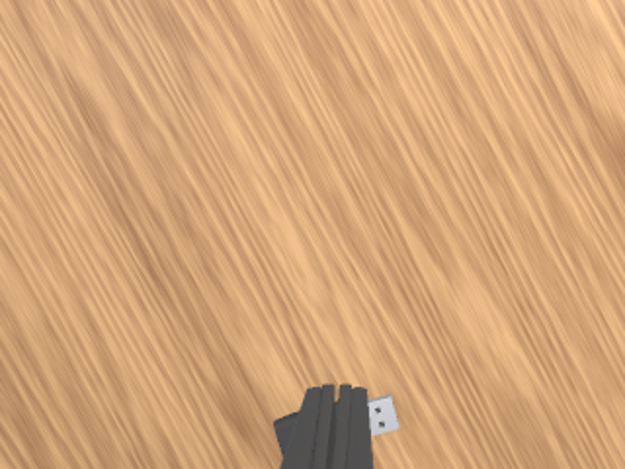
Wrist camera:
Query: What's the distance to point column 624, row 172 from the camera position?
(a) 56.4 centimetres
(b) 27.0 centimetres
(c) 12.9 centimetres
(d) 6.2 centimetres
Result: (b) 27.0 centimetres
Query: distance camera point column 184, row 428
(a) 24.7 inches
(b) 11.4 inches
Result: (b) 11.4 inches
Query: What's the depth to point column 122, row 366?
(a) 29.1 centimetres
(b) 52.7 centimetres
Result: (a) 29.1 centimetres
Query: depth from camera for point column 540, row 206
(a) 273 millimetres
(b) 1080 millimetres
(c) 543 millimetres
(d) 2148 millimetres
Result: (a) 273 millimetres
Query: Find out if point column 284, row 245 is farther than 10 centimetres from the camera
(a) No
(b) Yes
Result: (b) Yes
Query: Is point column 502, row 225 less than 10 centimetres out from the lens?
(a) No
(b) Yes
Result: (a) No
